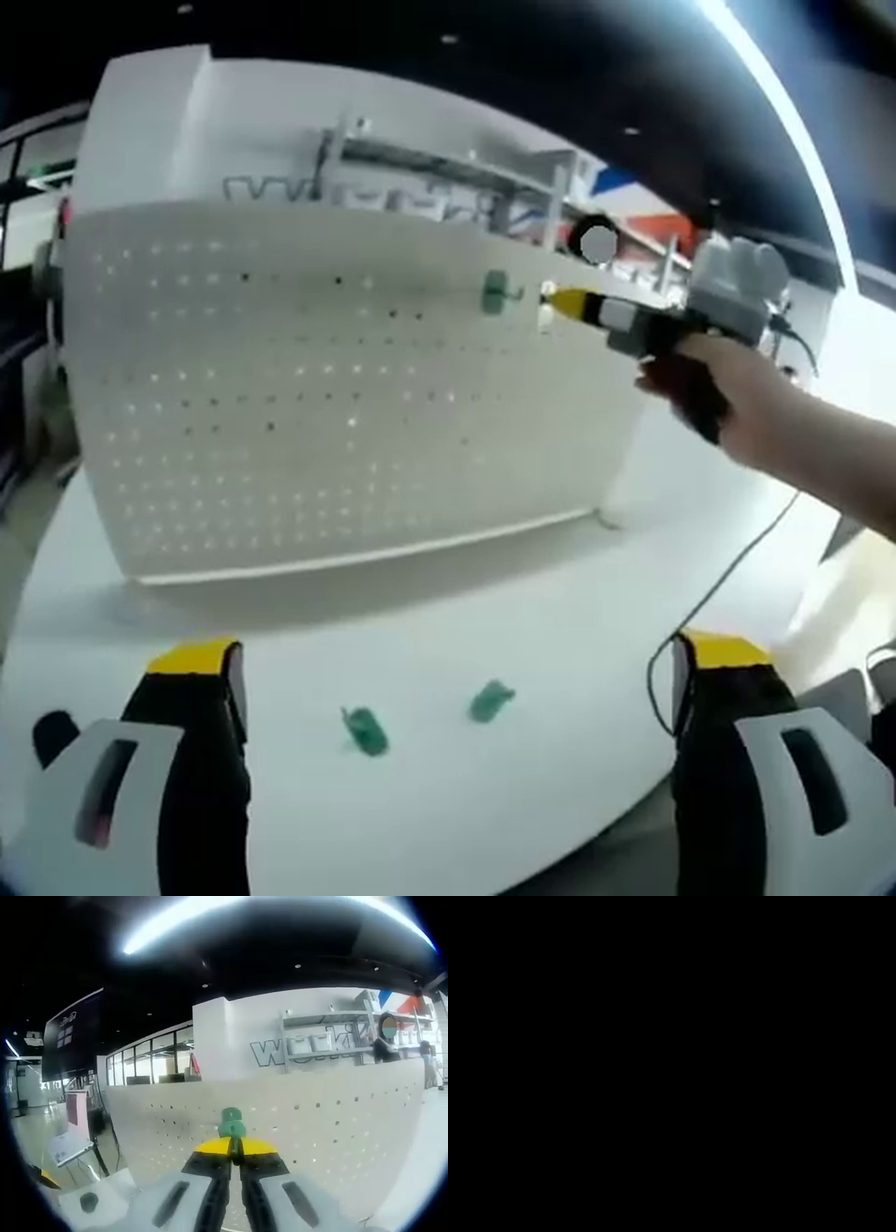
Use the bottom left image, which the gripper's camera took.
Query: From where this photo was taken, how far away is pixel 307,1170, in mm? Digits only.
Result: 144
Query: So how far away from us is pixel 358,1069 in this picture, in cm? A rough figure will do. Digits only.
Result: 13
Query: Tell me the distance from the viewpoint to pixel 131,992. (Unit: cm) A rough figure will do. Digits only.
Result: 208
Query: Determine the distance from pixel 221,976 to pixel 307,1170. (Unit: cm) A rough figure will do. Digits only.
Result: 277
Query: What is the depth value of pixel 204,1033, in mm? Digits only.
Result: 2806
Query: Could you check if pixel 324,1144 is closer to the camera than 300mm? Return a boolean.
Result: true
